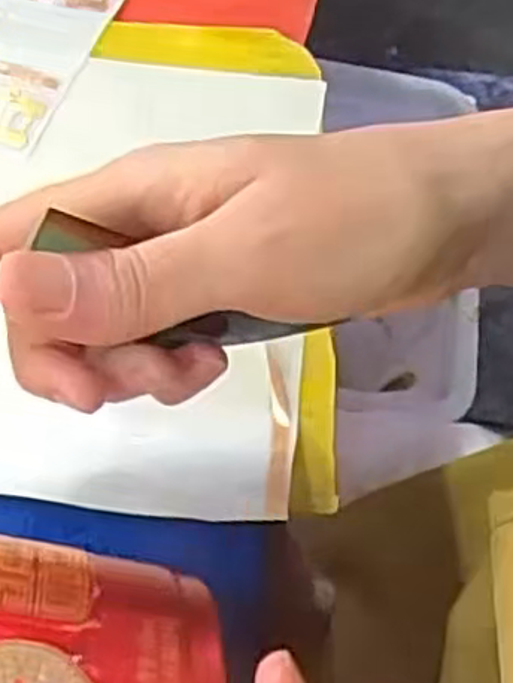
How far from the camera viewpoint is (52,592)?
21.5cm

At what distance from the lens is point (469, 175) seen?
0.228 m

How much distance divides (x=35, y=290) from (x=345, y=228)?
7.0 cm

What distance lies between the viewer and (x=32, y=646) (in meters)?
0.202

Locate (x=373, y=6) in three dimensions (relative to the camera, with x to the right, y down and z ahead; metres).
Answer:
(0.208, -0.595, 1.646)

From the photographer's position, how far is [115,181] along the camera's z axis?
22.9cm

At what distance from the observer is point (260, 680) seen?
21.7 centimetres

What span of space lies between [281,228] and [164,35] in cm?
27.6

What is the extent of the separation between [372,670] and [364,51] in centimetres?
141.1

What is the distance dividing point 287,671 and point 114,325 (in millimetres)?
85

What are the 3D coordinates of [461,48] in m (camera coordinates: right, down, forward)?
(0.377, -0.543, 1.735)

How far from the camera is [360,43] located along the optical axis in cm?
166.0

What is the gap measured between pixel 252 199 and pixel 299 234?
0.048 ft

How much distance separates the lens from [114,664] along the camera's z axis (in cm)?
20.7

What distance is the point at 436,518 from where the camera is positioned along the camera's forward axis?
1.557 feet

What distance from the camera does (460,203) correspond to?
0.735ft

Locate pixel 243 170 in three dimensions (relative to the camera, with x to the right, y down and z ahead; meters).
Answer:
(-0.003, -0.040, 0.217)
